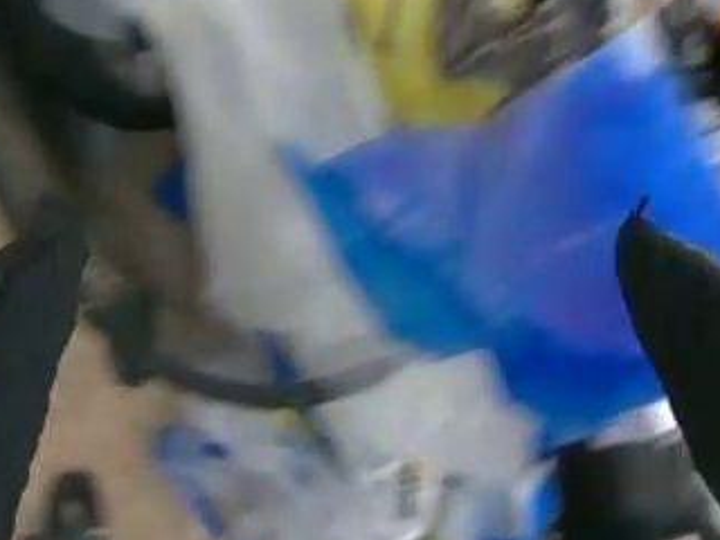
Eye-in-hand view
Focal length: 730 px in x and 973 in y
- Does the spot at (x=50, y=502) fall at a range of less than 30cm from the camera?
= No
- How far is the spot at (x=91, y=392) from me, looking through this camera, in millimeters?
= 639
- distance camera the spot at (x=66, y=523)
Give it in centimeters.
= 59.2
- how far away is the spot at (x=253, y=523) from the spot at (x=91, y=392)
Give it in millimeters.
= 187
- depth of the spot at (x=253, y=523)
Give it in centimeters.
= 71.4
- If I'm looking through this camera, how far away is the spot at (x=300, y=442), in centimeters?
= 68.5
